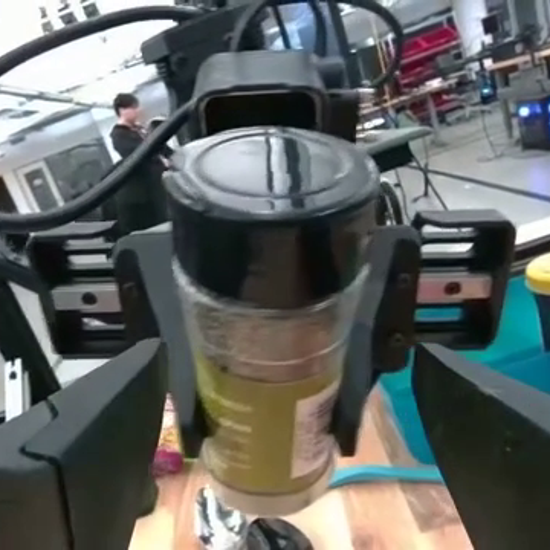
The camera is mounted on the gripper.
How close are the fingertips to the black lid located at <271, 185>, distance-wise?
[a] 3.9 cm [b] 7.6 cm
[a]

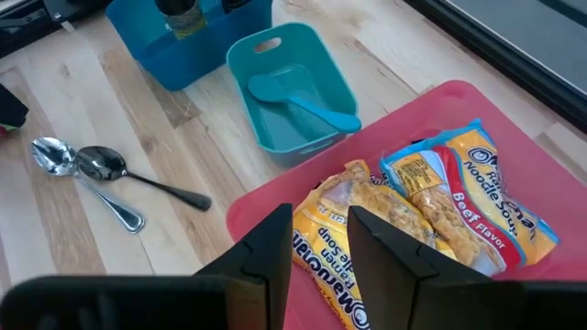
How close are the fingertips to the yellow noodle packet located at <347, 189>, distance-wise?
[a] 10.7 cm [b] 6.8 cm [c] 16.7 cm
[c]

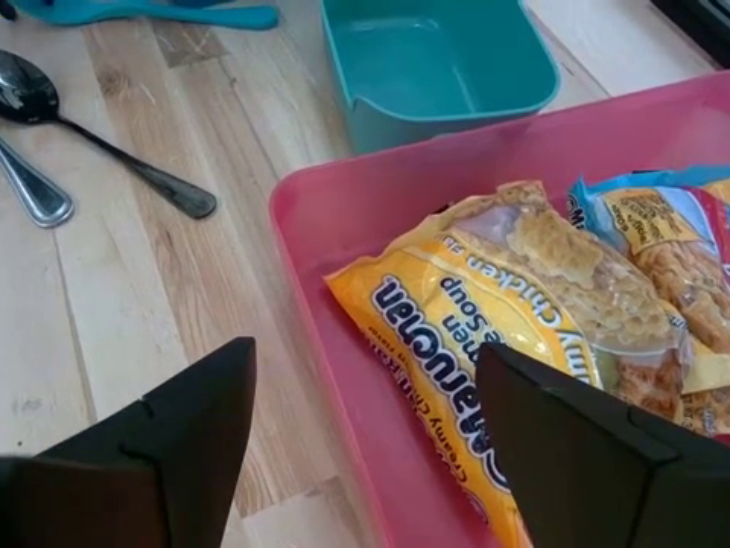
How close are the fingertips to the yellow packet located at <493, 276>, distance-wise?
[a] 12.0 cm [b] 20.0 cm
[a]

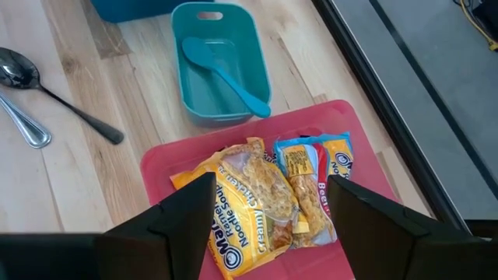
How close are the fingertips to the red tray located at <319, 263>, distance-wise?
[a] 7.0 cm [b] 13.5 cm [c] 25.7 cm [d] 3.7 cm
[c]

